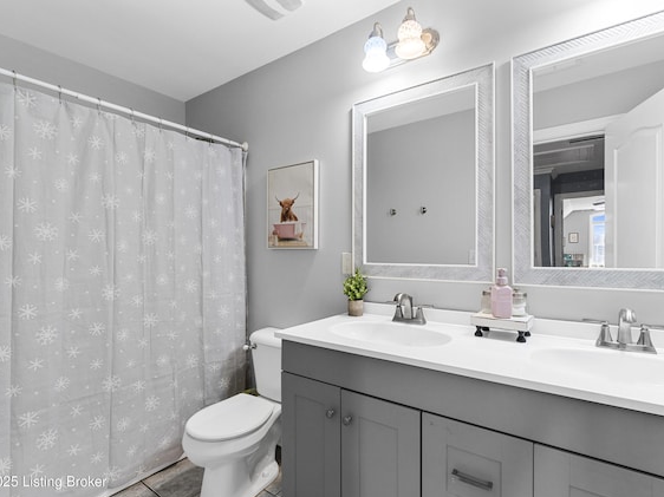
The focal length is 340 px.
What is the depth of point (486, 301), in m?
1.309
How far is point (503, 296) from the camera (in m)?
1.230
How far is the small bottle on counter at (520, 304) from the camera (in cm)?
122.1
